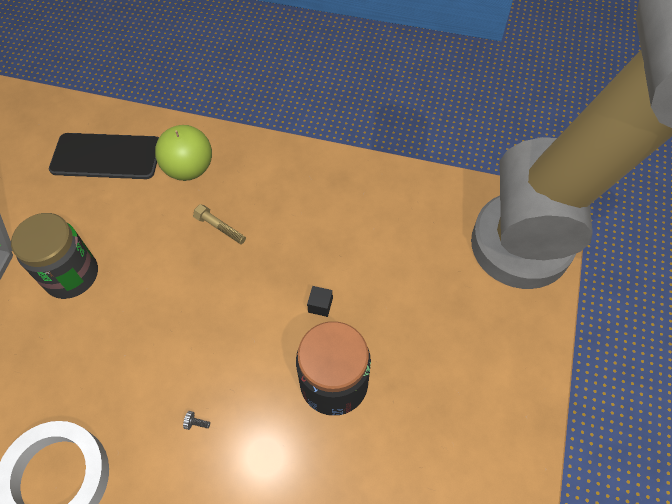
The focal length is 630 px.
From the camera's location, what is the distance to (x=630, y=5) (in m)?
1.947

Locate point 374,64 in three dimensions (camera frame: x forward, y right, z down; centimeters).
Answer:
(183.8, 11.2, -54.6)

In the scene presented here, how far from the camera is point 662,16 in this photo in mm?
482

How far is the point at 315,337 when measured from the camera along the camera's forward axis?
624 millimetres

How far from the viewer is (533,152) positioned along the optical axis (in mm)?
674

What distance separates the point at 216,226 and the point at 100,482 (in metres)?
0.319

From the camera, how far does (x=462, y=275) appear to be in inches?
30.03

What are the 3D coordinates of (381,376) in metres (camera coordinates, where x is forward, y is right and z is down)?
(0.702, 0.050, 0.139)

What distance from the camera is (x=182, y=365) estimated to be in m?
0.709

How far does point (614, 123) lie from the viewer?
21.51 inches

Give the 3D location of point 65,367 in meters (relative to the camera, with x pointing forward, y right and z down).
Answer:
(0.709, -0.308, 0.132)

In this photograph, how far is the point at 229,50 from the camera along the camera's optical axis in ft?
6.144

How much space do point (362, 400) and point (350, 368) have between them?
8.9cm

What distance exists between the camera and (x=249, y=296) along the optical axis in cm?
75.1
